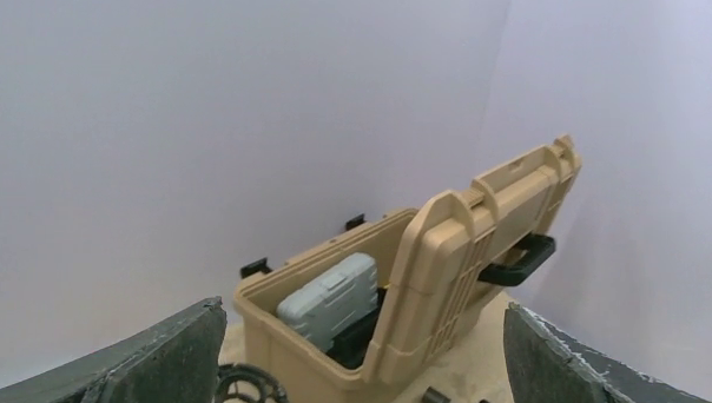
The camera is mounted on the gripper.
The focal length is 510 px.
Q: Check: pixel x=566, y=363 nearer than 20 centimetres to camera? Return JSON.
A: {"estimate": true}
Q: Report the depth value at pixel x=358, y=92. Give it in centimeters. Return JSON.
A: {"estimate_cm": 89.3}
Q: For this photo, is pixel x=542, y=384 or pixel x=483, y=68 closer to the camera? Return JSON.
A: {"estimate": "pixel x=542, y=384"}
